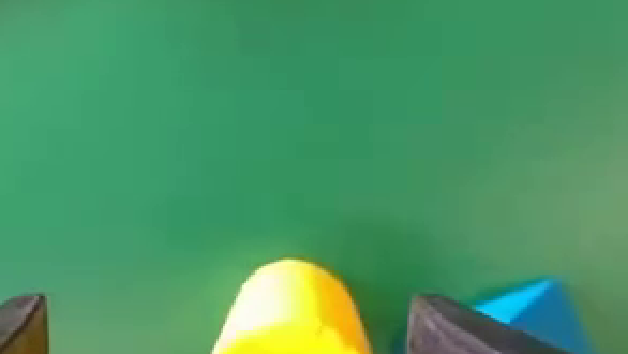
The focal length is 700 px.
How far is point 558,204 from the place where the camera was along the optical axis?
16.8cm

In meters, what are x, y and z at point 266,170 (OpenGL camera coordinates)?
(-0.012, 0.002, -0.168)

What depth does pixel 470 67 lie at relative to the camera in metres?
0.168

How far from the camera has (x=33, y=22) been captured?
167 millimetres

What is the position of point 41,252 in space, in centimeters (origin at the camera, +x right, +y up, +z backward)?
(-6.9, -1.9, -16.8)

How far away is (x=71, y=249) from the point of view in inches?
6.61

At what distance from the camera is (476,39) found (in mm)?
168

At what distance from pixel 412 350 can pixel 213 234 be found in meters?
0.070

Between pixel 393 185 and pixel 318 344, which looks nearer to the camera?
pixel 318 344

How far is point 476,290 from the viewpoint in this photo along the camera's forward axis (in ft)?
0.553

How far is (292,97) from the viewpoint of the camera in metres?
0.168

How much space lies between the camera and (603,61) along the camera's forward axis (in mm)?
168

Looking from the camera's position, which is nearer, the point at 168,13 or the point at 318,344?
the point at 318,344

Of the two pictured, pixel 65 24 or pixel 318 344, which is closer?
pixel 318 344

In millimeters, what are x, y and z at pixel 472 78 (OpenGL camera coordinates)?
(35, 22, -168)

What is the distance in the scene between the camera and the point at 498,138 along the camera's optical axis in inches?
6.62

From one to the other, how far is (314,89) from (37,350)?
0.316 ft

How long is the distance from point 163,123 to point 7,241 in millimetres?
51

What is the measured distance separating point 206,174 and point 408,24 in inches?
2.27

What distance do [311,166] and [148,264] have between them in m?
0.047

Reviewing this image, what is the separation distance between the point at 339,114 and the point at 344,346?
71mm
